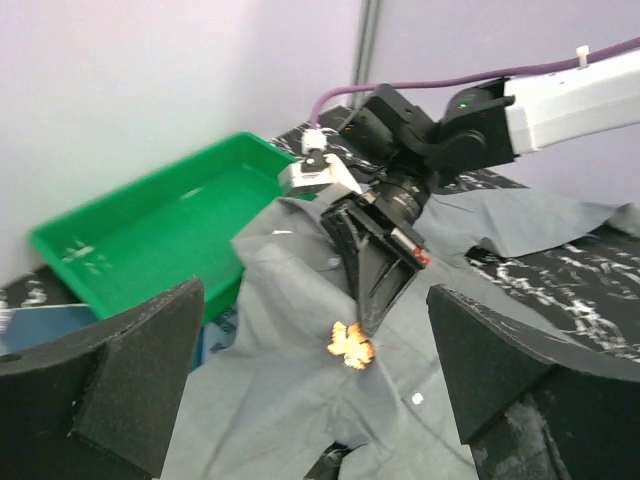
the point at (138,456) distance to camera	3.8 inches
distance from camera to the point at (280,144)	30.5 inches
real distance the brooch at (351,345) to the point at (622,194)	25.4 inches
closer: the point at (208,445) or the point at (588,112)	the point at (588,112)
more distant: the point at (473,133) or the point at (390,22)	the point at (390,22)
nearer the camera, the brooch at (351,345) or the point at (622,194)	the brooch at (351,345)
